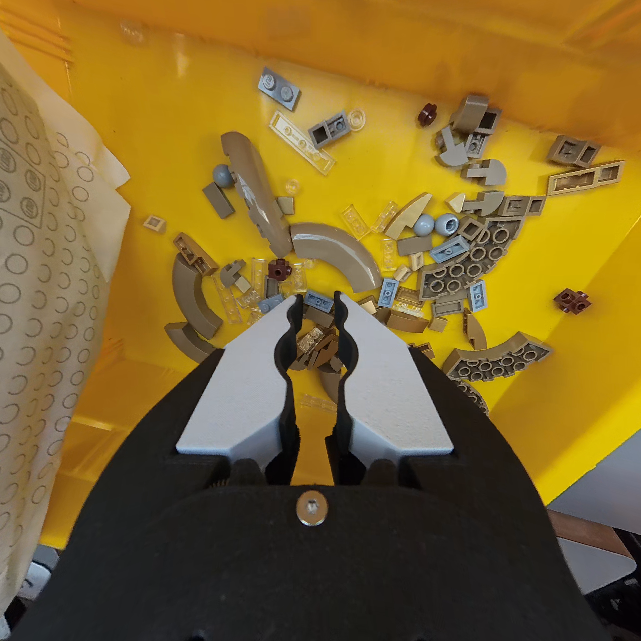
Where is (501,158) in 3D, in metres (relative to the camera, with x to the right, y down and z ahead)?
(0.077, -0.069, 0.115)

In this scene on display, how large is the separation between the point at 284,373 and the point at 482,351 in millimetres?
130

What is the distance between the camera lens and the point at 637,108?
8.1 cm

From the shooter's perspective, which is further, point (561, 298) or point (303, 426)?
point (303, 426)

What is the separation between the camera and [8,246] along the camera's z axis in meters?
0.08

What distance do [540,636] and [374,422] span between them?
0.133 feet

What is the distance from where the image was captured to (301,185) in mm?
129

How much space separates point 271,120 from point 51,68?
93mm

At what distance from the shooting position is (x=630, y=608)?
125.3 centimetres

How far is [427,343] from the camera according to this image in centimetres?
16.1

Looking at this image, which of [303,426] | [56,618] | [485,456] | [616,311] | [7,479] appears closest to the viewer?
[56,618]

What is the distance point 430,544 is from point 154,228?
166mm

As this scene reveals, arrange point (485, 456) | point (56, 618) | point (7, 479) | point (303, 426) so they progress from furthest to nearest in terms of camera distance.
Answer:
point (303, 426), point (7, 479), point (485, 456), point (56, 618)

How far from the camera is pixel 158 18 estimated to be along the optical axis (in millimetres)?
101

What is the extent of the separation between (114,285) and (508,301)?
23.1 cm

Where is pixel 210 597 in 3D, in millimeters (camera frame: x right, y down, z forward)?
(-16, 42, 40)

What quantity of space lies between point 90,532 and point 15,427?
0.06m

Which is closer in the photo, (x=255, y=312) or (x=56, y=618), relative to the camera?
(x=56, y=618)

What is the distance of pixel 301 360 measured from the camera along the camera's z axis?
0.555ft

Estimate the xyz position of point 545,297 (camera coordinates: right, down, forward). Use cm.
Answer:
(11.8, -1.2, 14.1)

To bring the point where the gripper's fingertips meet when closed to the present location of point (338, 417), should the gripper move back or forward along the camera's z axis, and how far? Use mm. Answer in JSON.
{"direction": "back", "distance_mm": 72}

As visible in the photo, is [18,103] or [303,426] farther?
[303,426]

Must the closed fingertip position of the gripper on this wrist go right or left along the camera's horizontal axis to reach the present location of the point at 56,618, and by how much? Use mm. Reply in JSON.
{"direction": "left", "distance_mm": 40}

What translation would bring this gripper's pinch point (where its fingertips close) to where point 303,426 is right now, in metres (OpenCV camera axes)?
(-0.011, 0.086, 0.030)

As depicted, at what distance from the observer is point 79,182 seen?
114 millimetres

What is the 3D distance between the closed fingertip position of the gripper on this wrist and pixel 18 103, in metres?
0.13

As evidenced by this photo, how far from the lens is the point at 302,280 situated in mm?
151
